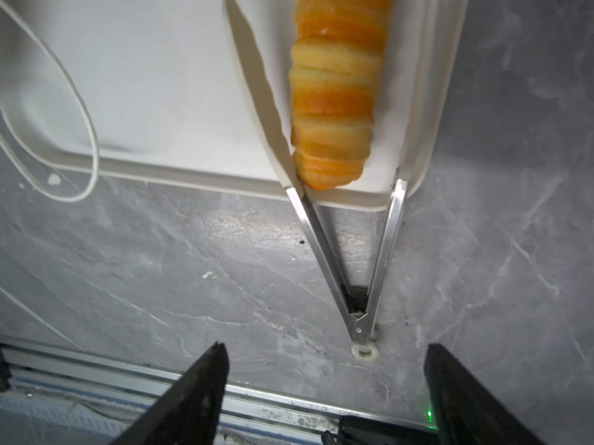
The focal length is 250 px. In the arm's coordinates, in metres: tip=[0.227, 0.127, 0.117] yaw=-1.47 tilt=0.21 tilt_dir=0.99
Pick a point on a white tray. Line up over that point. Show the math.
White tray: pixel (146, 54)
Spot straight below the gripper: (343, 235)
Offset right in the picture: about -0.135 m
Offset up in the picture: about 0.118 m
Picture right, in the arm's axes = (cos(yaw), sin(yaw)) = (cos(-1.47), sin(-1.47)) = (0.101, -0.995)
Picture up, in the arm's axes = (-sin(yaw), cos(yaw)) = (0.995, 0.101)
Move = offset right * picture right + offset up * picture up = -0.135 * (0.101, -0.995) + 0.118 * (0.995, 0.101) = (0.104, 0.146) m
New position = tip + move = (0.227, 0.127) + (0.104, 0.146) = (0.331, 0.273) m
Distance to move = sqrt(0.104^2 + 0.146^2) = 0.179 m
Lined up before the move (within 0.02 m)? 0.179 >= 0.02, so no
